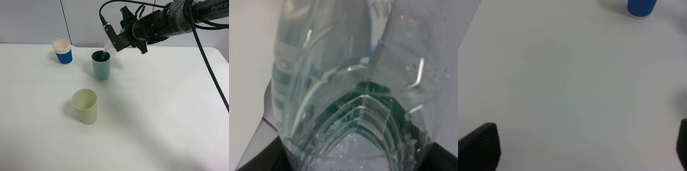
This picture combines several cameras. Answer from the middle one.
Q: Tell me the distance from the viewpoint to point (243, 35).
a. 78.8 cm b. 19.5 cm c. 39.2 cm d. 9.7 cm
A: b.
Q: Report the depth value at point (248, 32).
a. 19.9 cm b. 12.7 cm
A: a.
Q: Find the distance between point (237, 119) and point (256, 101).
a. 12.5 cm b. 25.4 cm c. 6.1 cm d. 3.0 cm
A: d.
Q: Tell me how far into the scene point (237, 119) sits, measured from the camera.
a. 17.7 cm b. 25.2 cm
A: b.
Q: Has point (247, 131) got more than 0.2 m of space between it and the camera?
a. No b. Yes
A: b.
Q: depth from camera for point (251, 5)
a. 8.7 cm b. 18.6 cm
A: b.
